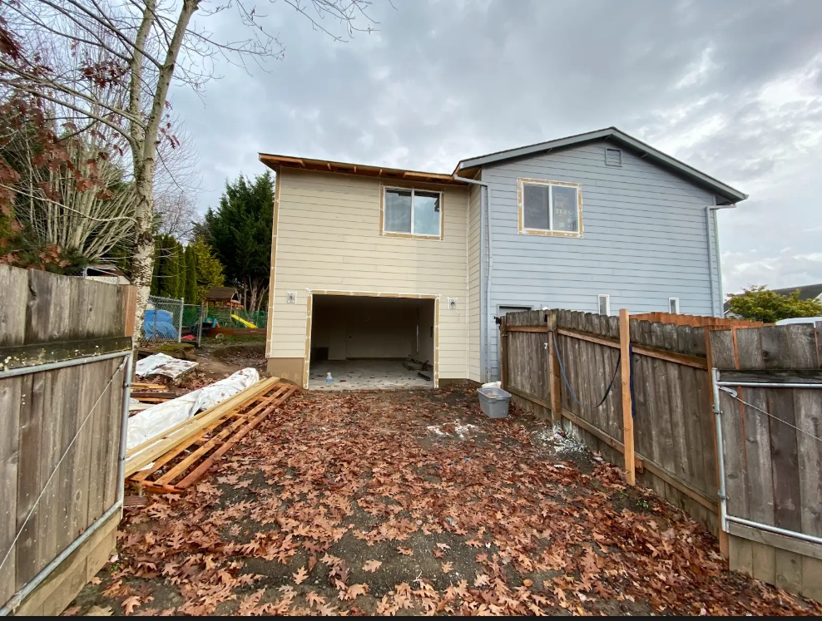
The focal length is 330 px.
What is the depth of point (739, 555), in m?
2.545
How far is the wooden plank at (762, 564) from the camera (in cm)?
245.7
